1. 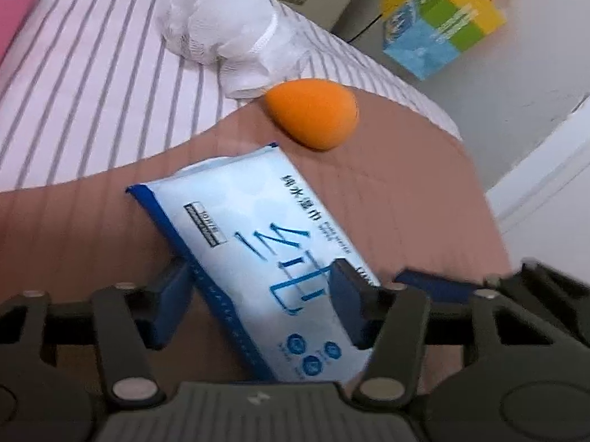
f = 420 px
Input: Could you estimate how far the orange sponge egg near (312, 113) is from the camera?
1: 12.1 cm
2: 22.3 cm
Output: 2: 22.3 cm
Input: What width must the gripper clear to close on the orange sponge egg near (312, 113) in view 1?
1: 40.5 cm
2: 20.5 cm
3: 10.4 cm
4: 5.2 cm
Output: 4: 5.2 cm
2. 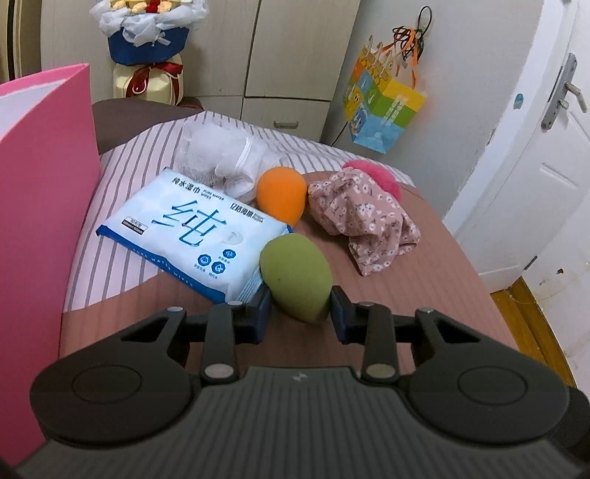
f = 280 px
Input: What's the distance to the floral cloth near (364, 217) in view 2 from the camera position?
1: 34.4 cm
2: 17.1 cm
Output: 2: 17.1 cm
